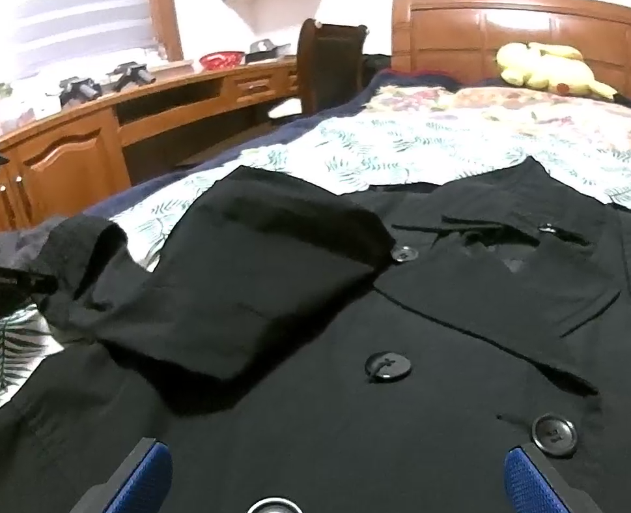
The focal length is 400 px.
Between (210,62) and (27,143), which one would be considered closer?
(27,143)

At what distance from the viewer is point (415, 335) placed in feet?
0.710

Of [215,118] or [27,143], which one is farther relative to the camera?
[215,118]

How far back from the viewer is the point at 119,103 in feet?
3.740

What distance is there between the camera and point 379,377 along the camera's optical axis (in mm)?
189

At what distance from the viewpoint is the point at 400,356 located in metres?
0.201

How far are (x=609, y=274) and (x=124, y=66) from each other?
1.689 metres

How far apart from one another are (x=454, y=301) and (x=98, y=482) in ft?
0.732

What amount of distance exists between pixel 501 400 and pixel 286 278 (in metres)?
0.140

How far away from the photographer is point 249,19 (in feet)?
6.715

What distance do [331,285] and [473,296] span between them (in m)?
0.092

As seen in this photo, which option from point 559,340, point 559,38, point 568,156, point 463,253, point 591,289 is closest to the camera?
point 559,340

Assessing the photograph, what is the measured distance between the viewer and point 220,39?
1.938m

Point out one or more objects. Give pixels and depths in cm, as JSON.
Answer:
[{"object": "black coat", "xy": [413, 417], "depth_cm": 16.4}]

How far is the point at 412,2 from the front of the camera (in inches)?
62.54

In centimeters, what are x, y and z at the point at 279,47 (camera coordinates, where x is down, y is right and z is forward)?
(-120.5, -21.5, 207.8)

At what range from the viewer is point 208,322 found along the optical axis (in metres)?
0.205

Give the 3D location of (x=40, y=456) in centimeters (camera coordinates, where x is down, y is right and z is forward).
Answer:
(8.5, -13.2, 13.8)
